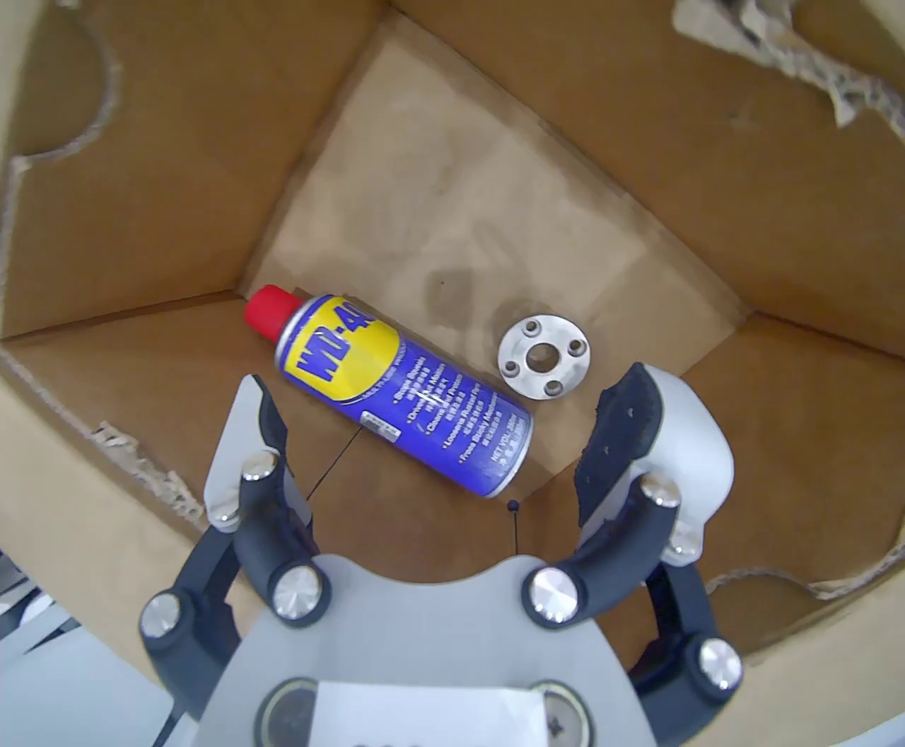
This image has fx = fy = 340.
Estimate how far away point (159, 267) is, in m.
0.181
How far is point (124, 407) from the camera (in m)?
0.144
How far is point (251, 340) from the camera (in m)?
0.232
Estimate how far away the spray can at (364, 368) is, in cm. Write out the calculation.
True size ~ 19.4 cm
Opposite edges: (251, 299), (520, 464)
Size in pixels = sqrt((520 - 251)**2 + (464 - 299)**2) = 316 px
Distance from the camera = focal length * true size / size in pixels = 340 * 19.4 / 316 = 20.9 cm
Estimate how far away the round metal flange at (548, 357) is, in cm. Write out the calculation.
True size ~ 5.7 cm
Opposite edges: (498, 357), (590, 357)
Size in pixels = 590 - 498 = 92 px
Distance from the camera = focal length * true size / size in pixels = 340 * 5.7 / 92 = 21.1 cm
